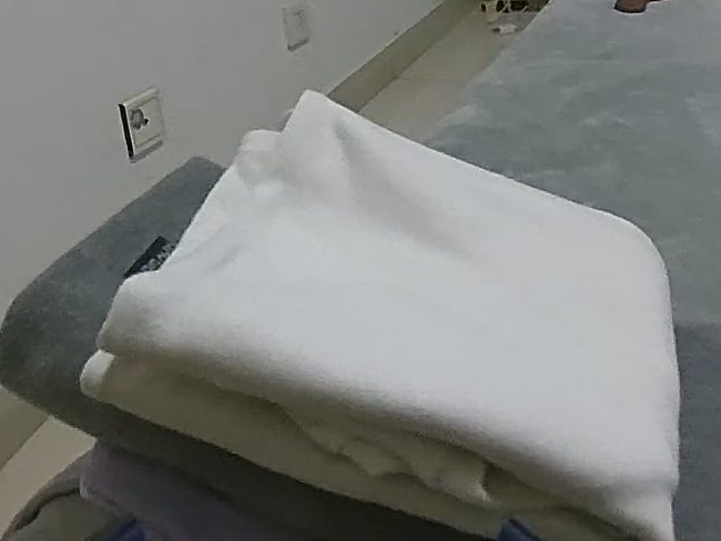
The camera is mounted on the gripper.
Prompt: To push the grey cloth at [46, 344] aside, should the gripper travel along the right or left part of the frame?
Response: Left

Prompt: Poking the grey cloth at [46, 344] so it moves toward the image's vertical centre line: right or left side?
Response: Left

